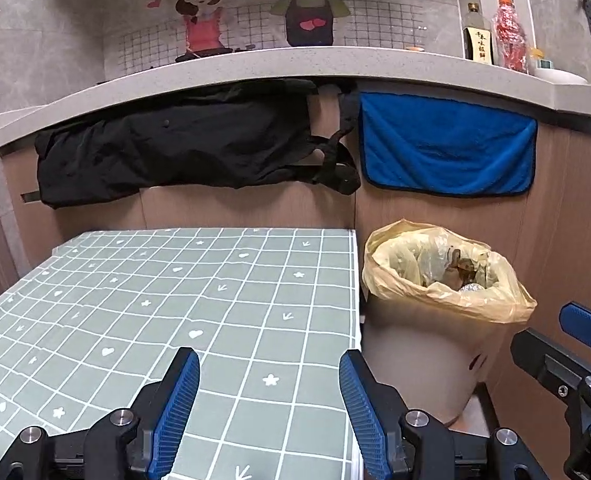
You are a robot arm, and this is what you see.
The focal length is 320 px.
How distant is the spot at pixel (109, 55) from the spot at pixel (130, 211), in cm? 90.4 cm
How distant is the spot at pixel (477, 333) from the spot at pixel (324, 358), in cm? 22.5 cm
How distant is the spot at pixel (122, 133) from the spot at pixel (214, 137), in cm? 20.8 cm
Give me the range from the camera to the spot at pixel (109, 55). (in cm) 102.0 cm
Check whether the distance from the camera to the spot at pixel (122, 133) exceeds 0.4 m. yes
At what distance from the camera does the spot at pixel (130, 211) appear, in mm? 648 mm
